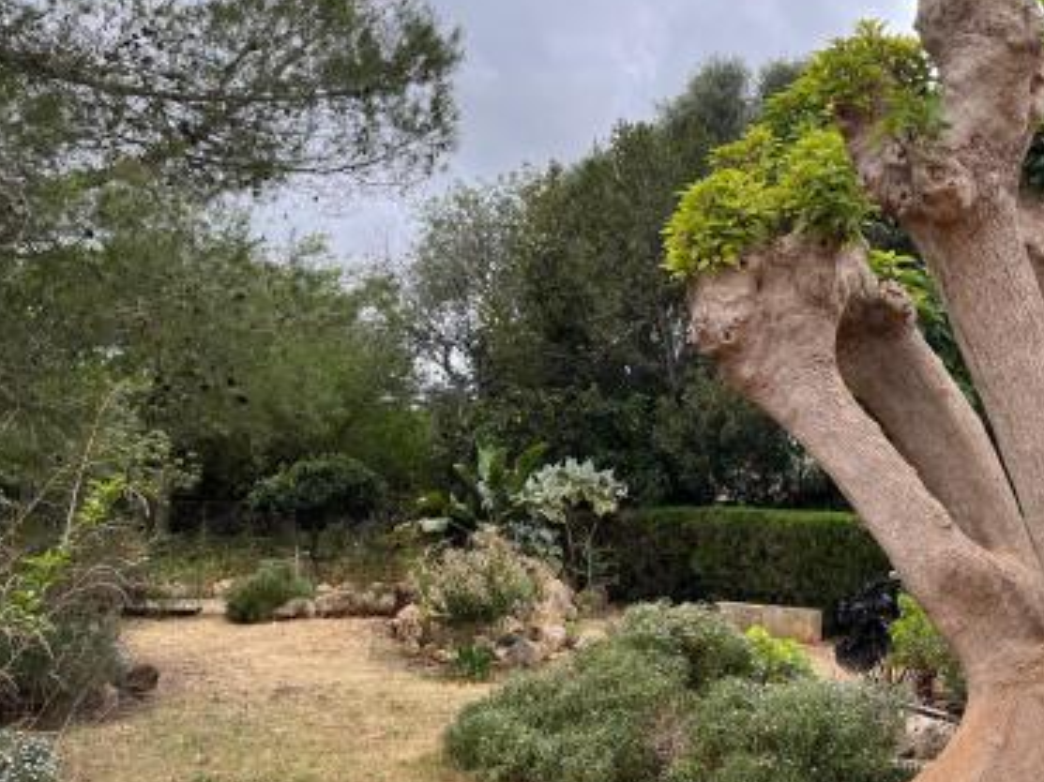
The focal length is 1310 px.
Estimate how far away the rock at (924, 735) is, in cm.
767.2
